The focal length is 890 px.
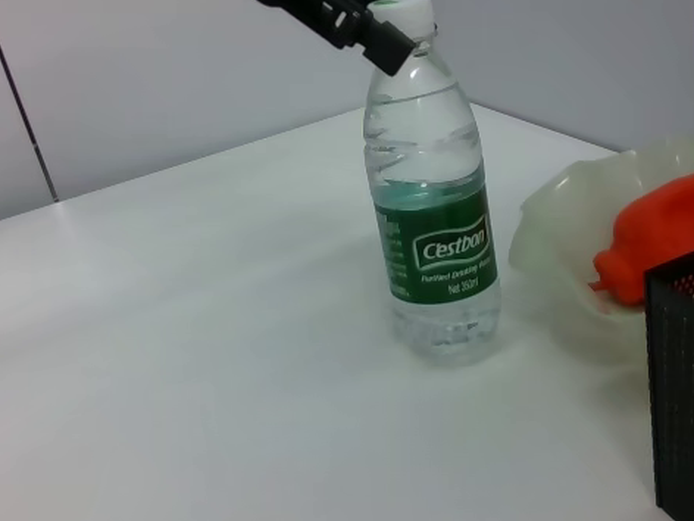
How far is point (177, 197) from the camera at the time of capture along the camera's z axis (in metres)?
0.809

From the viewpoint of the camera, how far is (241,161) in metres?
0.869

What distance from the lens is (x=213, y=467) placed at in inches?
17.36

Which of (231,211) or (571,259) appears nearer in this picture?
(571,259)

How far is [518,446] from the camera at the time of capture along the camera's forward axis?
41.2 centimetres

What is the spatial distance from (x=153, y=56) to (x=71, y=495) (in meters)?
0.514

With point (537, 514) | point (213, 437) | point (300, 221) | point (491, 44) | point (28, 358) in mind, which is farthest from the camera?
point (491, 44)

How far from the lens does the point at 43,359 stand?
57.5 cm

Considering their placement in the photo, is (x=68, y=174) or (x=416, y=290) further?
(x=68, y=174)

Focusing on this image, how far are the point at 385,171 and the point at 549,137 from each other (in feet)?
1.190

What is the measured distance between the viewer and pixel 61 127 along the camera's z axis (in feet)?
2.762

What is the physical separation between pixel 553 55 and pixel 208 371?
1.348 ft

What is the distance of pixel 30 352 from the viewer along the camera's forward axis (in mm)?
589

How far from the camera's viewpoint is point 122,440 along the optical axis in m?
0.477

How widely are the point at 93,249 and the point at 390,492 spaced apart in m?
0.415

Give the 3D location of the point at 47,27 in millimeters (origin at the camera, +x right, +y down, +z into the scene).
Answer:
(-265, -206, 807)

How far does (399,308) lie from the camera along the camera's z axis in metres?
0.489

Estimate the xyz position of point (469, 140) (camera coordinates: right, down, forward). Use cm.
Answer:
(6.1, -6.0, 44.5)

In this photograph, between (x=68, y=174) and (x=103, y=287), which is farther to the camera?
(x=68, y=174)

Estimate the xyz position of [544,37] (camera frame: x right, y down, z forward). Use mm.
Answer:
(166, -186, 747)

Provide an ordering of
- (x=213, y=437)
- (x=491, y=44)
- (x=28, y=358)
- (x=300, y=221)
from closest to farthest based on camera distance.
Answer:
(x=213, y=437)
(x=28, y=358)
(x=300, y=221)
(x=491, y=44)

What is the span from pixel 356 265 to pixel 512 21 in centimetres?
30.3

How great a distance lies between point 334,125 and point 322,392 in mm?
485
